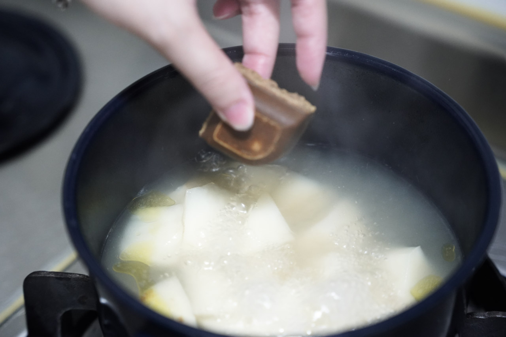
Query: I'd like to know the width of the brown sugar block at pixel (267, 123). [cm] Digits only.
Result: 4.6
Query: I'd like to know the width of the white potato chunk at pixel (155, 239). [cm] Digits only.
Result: 3.6
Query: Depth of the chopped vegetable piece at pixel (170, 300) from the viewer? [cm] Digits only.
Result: 32.6
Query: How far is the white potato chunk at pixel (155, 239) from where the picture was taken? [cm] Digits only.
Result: 36.8
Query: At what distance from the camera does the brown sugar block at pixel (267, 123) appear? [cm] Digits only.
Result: 32.0
